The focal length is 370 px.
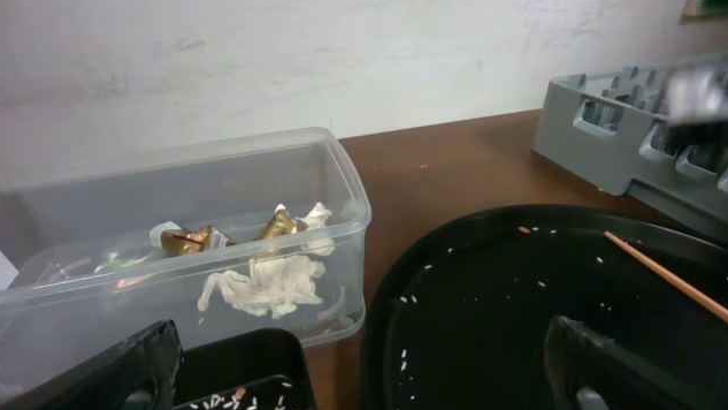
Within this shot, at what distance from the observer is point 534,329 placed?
289 mm

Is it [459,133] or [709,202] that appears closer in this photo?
[709,202]

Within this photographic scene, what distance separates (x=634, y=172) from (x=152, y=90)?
0.628 meters

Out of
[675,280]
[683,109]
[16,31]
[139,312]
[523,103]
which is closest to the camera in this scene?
[139,312]

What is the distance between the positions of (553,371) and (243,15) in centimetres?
55.6

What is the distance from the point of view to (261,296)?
26.7 cm

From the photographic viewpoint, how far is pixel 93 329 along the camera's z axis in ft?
0.777

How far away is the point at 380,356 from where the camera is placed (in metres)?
0.271

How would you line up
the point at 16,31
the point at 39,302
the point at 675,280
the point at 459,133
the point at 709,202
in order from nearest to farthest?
the point at 39,302
the point at 675,280
the point at 709,202
the point at 16,31
the point at 459,133

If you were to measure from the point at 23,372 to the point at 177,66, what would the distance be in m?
0.411

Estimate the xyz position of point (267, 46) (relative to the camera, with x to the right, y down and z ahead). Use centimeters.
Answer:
(-13.9, -22.7, 53.6)

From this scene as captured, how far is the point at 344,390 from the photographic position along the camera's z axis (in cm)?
25.8

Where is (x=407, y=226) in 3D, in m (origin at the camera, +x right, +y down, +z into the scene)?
(0.049, 0.024, 0.422)

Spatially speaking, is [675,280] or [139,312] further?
[675,280]

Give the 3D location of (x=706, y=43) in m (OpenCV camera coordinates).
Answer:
(0.689, -0.325, 0.742)

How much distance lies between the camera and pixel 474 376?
260 mm

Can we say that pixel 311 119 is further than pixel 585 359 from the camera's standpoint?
Yes

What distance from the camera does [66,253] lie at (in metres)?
0.382

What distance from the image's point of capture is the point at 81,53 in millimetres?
481

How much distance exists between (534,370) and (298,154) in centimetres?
28.2

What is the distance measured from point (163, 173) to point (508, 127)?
0.538 m

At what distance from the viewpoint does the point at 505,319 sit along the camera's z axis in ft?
0.979

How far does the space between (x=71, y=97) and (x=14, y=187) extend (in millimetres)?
225
